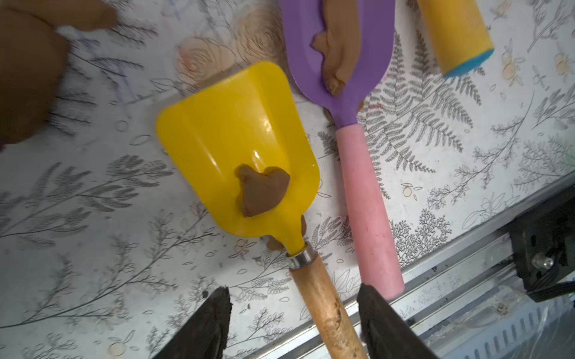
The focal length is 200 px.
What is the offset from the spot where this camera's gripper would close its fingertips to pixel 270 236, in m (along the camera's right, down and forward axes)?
(-0.014, -0.014, 0.043)

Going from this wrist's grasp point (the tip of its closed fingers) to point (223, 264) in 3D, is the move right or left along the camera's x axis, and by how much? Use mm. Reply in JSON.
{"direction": "left", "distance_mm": 45}

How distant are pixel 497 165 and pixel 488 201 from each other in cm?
2.9

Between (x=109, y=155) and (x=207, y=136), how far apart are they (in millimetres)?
58

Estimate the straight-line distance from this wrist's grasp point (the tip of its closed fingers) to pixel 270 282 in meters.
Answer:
0.05

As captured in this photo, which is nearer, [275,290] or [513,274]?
[275,290]

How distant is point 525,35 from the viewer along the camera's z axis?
0.539 feet

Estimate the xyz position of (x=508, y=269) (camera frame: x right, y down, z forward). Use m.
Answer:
(0.205, 0.079, 0.190)

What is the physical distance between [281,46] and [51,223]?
0.538 feet

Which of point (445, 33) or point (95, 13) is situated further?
point (445, 33)

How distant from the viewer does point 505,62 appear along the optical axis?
0.536 ft

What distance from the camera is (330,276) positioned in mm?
153

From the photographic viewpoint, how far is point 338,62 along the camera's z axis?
0.12 metres

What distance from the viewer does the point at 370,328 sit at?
3.24 inches

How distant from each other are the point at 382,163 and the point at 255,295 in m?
0.13

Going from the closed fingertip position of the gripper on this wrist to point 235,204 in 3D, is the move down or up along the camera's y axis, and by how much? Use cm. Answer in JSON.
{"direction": "up", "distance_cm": 3.6}

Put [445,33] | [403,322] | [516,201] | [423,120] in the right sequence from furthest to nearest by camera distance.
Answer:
[516,201], [423,120], [445,33], [403,322]

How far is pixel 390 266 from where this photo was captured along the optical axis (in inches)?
4.82

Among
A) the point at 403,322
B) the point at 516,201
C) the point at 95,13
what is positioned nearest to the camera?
the point at 403,322

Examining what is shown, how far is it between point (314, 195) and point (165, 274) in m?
0.10

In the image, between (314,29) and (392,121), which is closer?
(314,29)

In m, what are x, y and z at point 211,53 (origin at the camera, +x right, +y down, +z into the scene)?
(-0.047, -0.070, 0.120)

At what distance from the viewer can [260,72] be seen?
0.11 meters

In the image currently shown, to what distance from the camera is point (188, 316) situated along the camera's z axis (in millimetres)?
133

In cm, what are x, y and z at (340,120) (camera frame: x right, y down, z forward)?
(3.2, -3.6, 13.0)

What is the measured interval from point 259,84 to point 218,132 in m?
0.03

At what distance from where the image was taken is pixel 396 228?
16.0cm
